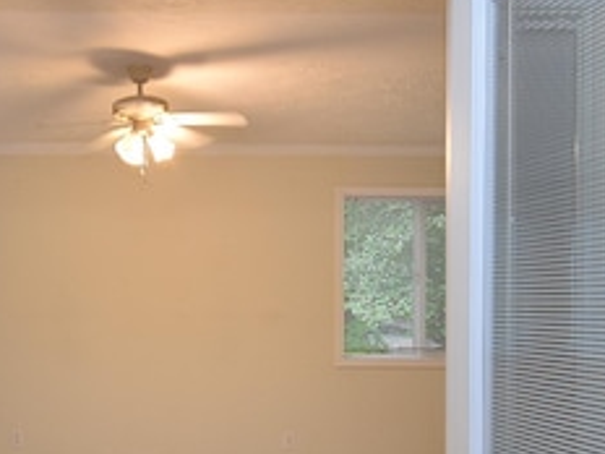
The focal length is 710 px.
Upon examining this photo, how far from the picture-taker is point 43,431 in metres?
4.43

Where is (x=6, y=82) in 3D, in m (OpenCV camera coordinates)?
(-1.44, -0.70, 3.35)

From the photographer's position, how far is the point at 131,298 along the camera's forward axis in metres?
4.65

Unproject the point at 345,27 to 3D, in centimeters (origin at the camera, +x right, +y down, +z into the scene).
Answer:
(13, -77, 302)

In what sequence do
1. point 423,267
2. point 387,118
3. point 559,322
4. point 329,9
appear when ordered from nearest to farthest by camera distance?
point 559,322, point 329,9, point 387,118, point 423,267

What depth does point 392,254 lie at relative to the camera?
16.9 feet

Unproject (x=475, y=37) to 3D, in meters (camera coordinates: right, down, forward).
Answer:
(0.35, -0.40, 1.73)

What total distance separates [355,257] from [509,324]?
345 centimetres

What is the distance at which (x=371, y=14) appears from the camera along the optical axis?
2928 millimetres

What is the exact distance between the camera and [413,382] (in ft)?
16.4

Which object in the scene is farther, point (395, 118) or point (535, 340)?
point (395, 118)

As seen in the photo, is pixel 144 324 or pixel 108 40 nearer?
pixel 108 40

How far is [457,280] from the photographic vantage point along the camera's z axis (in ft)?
5.57

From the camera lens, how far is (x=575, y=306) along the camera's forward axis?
4.81 feet

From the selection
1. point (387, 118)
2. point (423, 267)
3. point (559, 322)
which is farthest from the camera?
point (423, 267)

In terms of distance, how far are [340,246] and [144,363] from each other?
154cm

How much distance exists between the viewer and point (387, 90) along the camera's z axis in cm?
387

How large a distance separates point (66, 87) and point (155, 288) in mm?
1652

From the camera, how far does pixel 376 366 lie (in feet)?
16.3

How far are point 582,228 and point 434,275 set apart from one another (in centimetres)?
373

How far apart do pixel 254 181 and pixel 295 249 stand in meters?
0.54

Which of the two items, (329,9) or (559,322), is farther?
(329,9)

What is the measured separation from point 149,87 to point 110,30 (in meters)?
0.74
